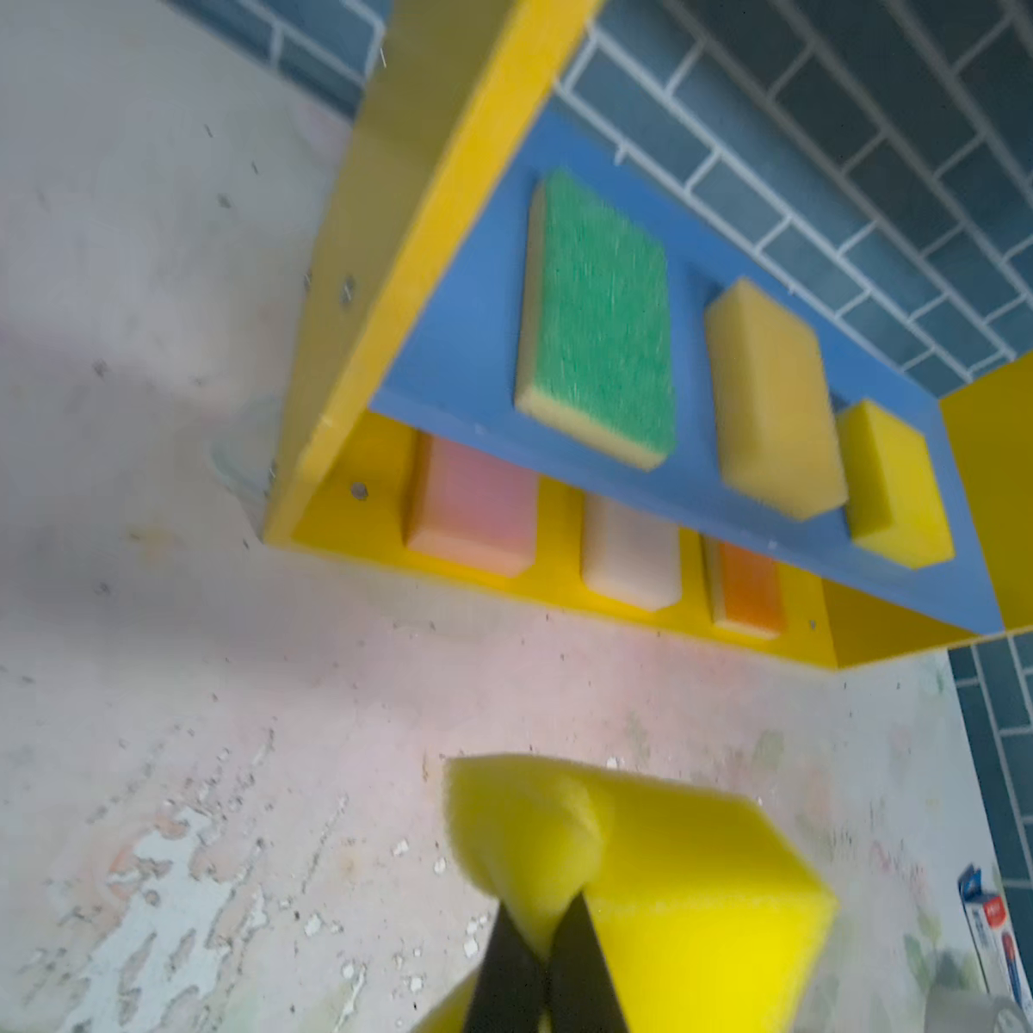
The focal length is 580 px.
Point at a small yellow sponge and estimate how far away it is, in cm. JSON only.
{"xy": [893, 484], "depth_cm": 33.9}
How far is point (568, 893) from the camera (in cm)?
8.4
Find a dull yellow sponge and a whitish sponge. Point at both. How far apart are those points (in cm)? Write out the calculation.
Dull yellow sponge: pixel (772, 393), depth: about 29.0 cm
Whitish sponge: pixel (630, 548), depth: about 39.3 cm
Gap across the image: about 8.9 cm
Depth gap = 39.3 - 29.0 = 10.3 cm
Straight-line distance = sqrt(gap across the image^2 + depth gap^2) = sqrt(8.9^2 + 10.3^2) = 13.6 cm
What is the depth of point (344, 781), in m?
0.288
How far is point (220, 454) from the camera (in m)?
0.301
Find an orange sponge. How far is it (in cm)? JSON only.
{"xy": [746, 587], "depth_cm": 46.7}
